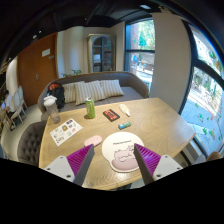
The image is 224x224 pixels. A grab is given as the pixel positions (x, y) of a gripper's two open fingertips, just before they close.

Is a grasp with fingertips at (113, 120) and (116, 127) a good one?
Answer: No

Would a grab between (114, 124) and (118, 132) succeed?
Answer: No

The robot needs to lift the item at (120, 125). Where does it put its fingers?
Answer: [[122, 122], [127, 129]]

